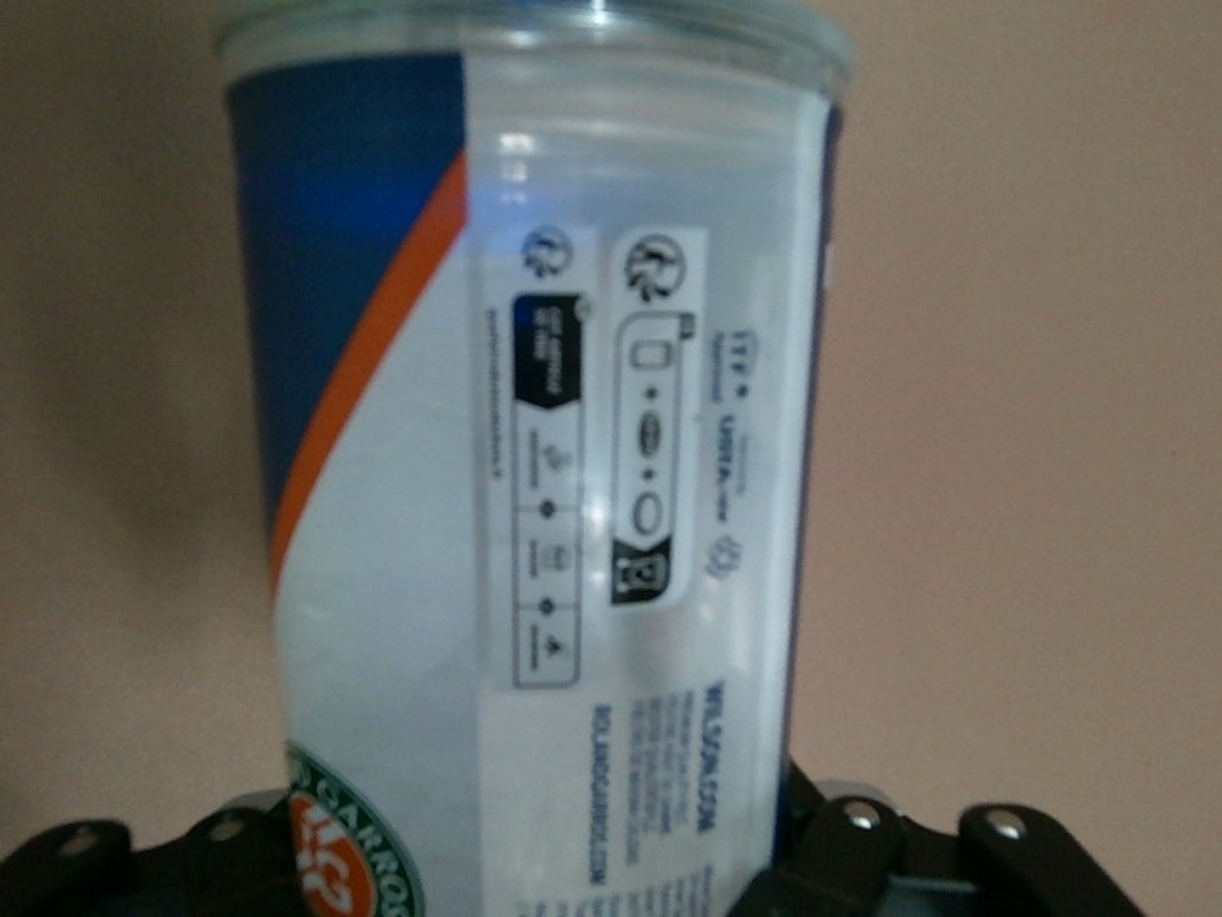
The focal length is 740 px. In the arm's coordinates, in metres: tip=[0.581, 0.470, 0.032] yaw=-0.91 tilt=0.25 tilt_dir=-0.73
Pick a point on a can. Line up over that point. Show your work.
Can: pixel (537, 220)
Spot straight below the gripper: (543, 680)
Error right in the picture ≈ -0.018 m
Error up in the picture ≈ 0.090 m
Picture right, in the arm's axes = (cos(yaw), sin(yaw)) = (cos(-0.91), sin(-0.91)) = (0.614, -0.790)
Picture up, in the arm's axes = (-sin(yaw), cos(yaw)) = (0.790, 0.614)
Move = error right × picture right + error up × picture up = -0.018 × (0.614, -0.790) + 0.090 × (0.790, 0.614) = (0.060, 0.069) m
Target = tip + move = (0.581, 0.470) + (0.060, 0.069) = (0.641, 0.539) m
Distance to move = √(0.060² + 0.069²) = 0.091 m
Lined up before the move (within 0.02 m)? 0.091 ≥ 0.02, so no
